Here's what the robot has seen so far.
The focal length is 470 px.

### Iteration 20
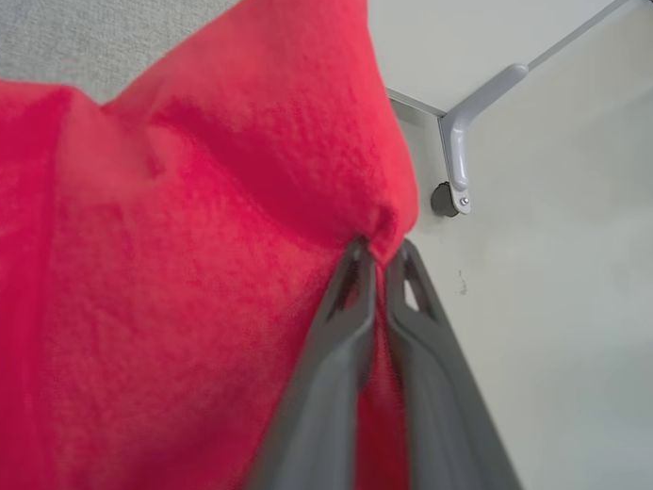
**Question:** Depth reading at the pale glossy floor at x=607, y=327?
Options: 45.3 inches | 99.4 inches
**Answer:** 45.3 inches

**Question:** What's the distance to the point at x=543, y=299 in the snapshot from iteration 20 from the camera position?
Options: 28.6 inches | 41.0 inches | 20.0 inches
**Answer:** 41.0 inches

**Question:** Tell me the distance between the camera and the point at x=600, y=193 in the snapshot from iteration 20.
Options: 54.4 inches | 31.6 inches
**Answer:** 54.4 inches


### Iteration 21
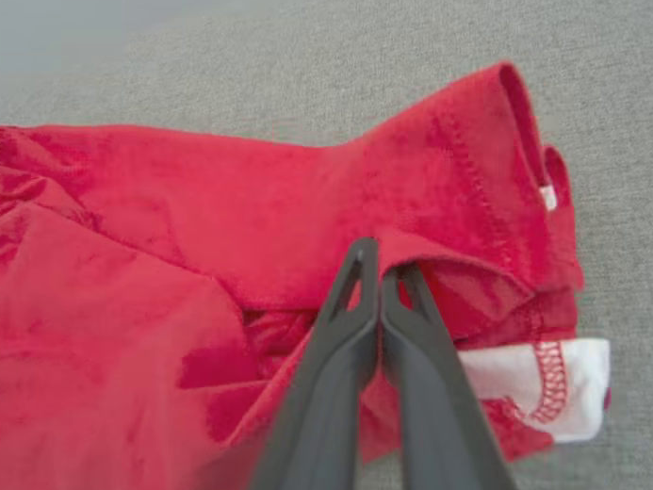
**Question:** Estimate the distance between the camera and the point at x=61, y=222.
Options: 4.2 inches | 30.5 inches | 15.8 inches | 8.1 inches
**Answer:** 8.1 inches

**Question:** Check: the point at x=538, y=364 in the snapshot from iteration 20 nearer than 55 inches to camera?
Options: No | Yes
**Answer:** Yes

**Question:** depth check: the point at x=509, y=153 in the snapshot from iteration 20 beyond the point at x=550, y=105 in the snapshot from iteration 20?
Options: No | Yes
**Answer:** No


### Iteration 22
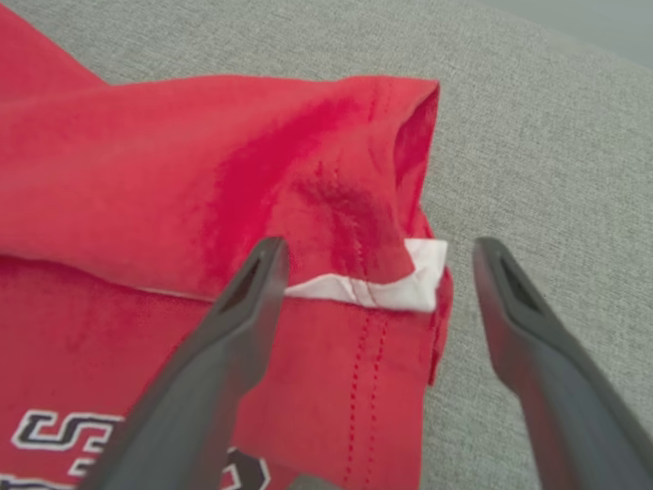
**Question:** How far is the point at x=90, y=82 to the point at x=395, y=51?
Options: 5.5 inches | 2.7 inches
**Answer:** 5.5 inches

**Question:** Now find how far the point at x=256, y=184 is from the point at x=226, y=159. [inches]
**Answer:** 0.4 inches

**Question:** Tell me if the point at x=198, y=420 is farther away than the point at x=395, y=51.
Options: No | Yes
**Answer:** No


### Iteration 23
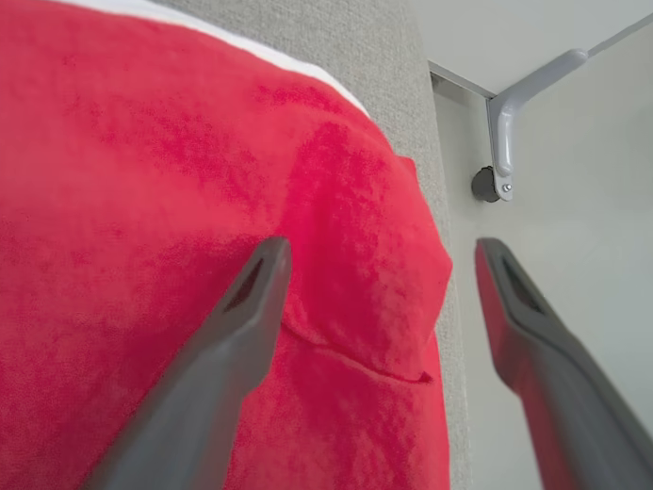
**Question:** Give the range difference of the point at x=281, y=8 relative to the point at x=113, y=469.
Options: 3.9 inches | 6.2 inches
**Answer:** 6.2 inches

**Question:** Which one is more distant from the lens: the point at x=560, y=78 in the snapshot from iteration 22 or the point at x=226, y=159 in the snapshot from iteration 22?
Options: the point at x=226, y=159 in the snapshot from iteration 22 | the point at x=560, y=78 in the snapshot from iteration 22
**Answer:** the point at x=560, y=78 in the snapshot from iteration 22

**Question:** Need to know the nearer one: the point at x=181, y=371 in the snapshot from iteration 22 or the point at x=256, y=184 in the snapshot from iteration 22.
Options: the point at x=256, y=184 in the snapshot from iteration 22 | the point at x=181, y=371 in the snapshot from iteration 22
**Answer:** the point at x=181, y=371 in the snapshot from iteration 22

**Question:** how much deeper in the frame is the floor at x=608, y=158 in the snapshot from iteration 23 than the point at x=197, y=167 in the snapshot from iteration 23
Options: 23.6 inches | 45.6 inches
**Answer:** 45.6 inches

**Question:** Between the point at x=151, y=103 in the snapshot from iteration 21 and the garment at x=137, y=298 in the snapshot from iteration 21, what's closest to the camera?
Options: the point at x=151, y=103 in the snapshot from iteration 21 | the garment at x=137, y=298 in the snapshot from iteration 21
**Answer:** the garment at x=137, y=298 in the snapshot from iteration 21

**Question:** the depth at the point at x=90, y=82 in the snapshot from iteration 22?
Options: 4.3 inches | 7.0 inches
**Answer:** 7.0 inches

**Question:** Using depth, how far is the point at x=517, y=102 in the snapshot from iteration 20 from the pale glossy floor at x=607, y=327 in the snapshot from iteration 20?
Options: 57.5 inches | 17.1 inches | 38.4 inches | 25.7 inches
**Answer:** 25.7 inches

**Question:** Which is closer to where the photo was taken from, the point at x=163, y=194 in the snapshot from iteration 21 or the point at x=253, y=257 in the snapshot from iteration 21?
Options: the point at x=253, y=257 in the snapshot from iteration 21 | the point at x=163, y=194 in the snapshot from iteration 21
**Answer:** the point at x=253, y=257 in the snapshot from iteration 21

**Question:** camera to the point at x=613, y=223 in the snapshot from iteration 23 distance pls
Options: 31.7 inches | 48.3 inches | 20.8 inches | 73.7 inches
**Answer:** 48.3 inches

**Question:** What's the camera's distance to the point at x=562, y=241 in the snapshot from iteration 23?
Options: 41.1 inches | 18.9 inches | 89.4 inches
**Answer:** 41.1 inches

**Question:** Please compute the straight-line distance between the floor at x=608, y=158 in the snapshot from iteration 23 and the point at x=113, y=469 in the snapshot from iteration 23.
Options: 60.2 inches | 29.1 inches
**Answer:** 60.2 inches

